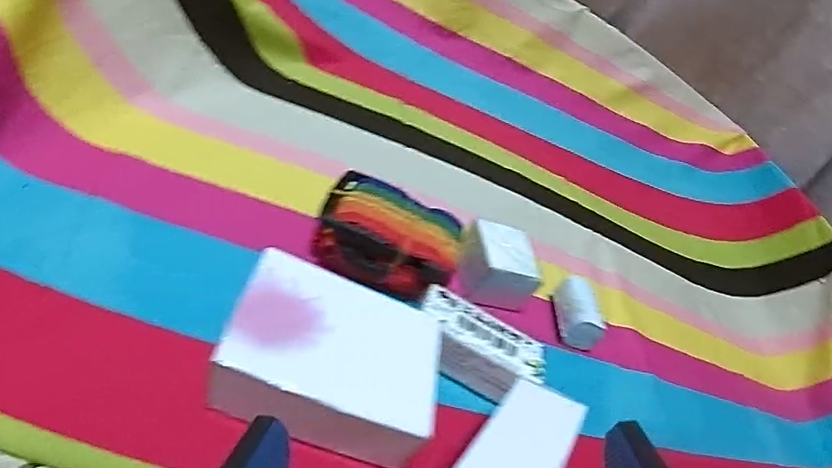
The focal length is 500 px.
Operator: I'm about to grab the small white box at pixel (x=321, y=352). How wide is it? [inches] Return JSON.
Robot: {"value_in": 3.4}
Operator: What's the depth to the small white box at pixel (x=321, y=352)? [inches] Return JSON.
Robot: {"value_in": 7.5}
